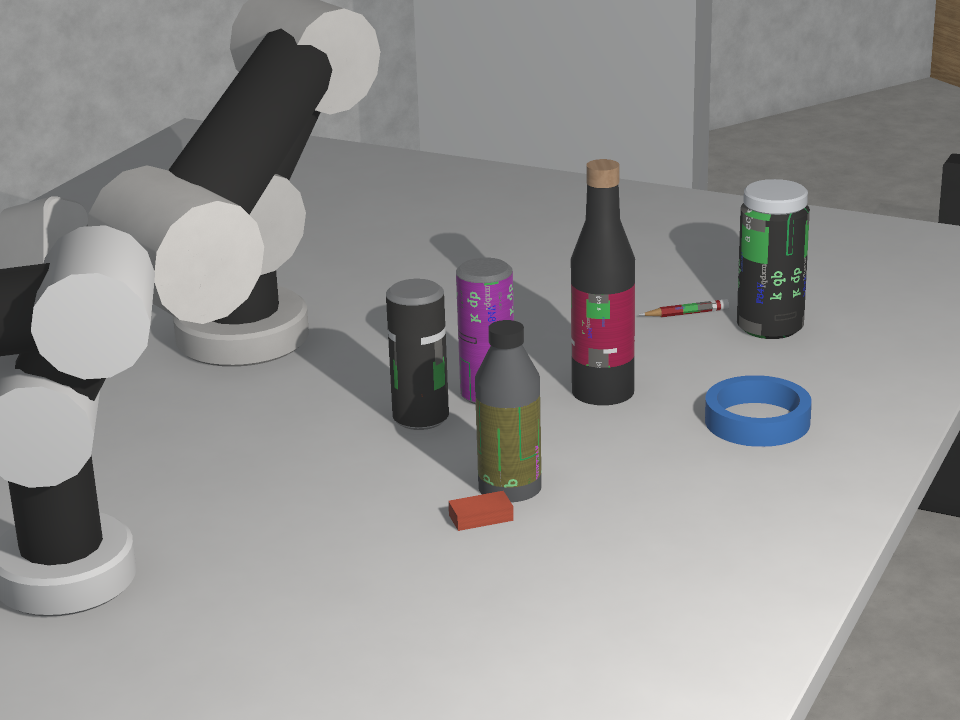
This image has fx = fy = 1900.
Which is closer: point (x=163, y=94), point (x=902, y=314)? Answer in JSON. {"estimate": "point (x=902, y=314)"}
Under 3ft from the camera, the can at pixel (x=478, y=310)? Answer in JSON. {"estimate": false}
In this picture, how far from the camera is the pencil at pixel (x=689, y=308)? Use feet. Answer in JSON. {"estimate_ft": 6.5}
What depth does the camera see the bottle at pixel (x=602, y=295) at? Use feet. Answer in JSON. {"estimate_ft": 5.8}
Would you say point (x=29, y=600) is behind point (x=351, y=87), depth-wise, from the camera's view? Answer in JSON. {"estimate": false}
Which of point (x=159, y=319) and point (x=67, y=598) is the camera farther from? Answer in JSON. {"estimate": "point (x=159, y=319)"}
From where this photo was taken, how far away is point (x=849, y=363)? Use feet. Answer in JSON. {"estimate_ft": 6.1}
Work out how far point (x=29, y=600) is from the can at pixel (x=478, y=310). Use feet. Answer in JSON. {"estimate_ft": 1.6}
